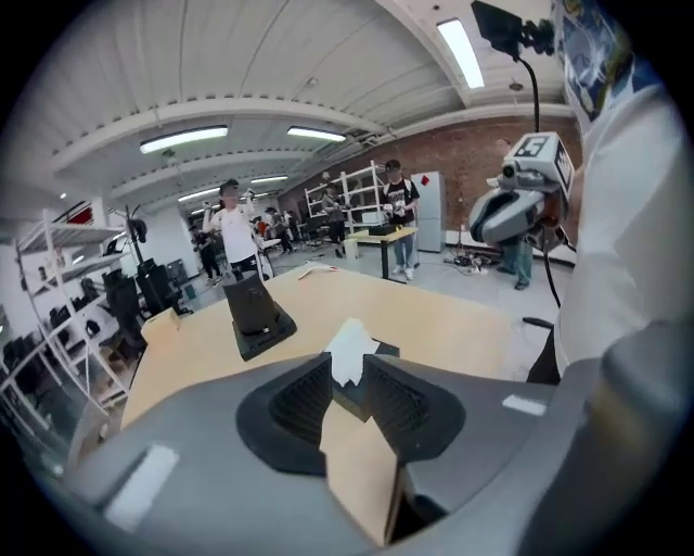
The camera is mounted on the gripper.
How far does the camera sit from the point at 409,250? Answer in a sentence. Answer: The camera sees the point at 409,250 at a depth of 2.19 m.
How far would I have to move to get from the point at 301,163 to the point at 373,154 in a straight line? Answer in a sentence. Answer: Taking depth into account, the point at 301,163 and the point at 373,154 are 2.13 m apart.
Check whether the distance from the camera to the point at 376,146 exceeds 8 m. Answer: no
Distance from the point at 345,247 to the point at 409,250? Reply in plain English. Answer: Straight-line distance, the point at 409,250 to the point at 345,247: 1.54 m.
The point at 301,163: more than 8.3 m from the lens or not? Answer: no
If you measured from the camera, would the point at 373,154 or the point at 255,331 be closer? Answer in a sentence. Answer: Measured from the camera, the closer of the point at 373,154 and the point at 255,331 is the point at 255,331.
Tell me the distance from the viewpoint to the point at 345,247. Tell me briefly. Answer: The point at 345,247 is at a depth of 3.41 m.
In this picture, how far from the camera is the point at 346,142? Use a full sentence. Answer: The camera's distance to the point at 346,142 comes out to 3.30 m.
